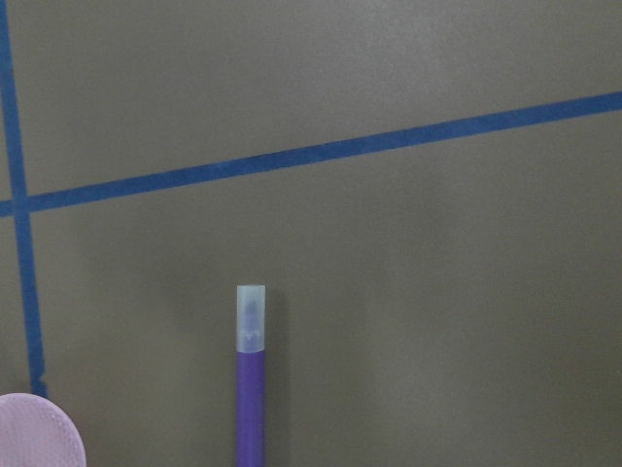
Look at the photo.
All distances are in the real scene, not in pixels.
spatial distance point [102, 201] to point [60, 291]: 58 millimeters
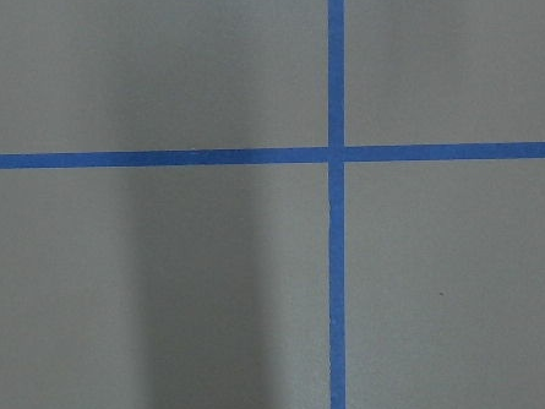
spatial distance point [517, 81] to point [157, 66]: 229 millimeters
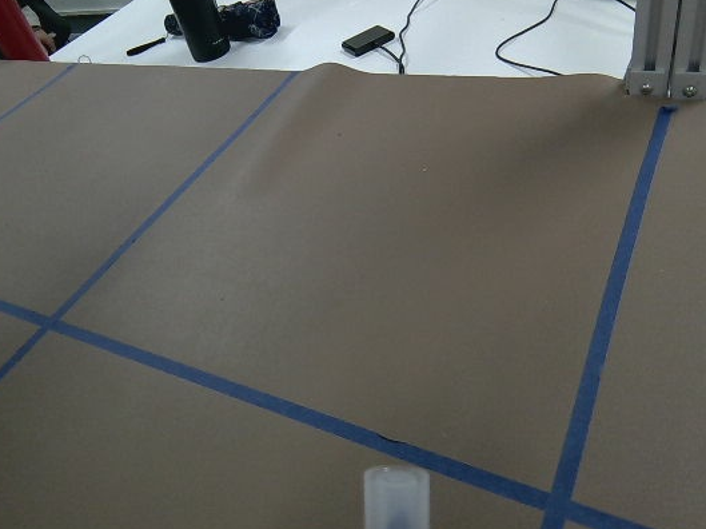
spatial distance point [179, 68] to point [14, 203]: 282 millimeters
